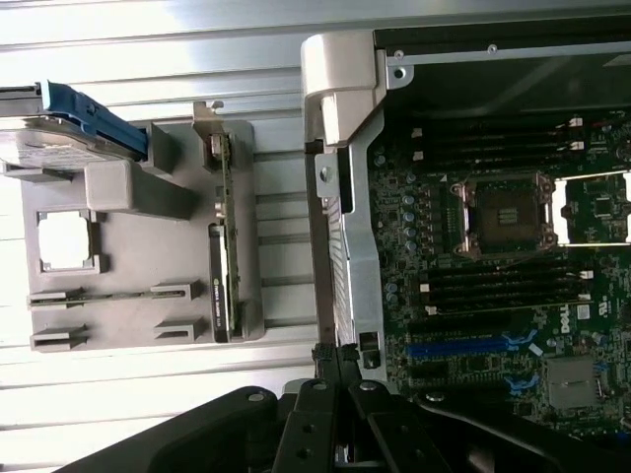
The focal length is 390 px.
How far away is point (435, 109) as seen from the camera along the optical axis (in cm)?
32.7

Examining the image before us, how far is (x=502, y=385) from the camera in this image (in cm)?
35.7

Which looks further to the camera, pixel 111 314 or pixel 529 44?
pixel 111 314

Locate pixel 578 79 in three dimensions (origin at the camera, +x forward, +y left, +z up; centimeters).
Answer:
(27.7, -19.0, 11.7)

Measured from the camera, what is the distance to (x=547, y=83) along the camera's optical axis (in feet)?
0.919

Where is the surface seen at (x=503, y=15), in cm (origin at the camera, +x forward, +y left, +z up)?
(37.1, -18.3, 21.9)

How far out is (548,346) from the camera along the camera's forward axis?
1.174ft

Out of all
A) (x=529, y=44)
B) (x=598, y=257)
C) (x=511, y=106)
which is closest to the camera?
(x=529, y=44)

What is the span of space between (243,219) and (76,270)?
0.157 metres

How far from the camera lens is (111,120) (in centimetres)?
26.6

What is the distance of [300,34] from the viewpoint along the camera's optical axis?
36.9 cm

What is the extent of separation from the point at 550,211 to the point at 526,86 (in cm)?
12.2

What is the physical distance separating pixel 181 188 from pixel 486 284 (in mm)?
288

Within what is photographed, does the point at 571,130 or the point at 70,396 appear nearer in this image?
the point at 571,130

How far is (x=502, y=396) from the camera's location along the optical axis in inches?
14.03

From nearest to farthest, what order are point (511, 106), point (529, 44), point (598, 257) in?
point (529, 44), point (511, 106), point (598, 257)

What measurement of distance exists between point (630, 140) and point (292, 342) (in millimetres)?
365

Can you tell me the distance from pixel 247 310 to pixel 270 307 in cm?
3.9

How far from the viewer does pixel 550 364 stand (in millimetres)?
354

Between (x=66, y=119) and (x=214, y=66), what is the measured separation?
0.181 m

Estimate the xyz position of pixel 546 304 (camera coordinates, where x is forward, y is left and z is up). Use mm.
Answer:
(352, -212, -57)

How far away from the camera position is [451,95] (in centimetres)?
29.0
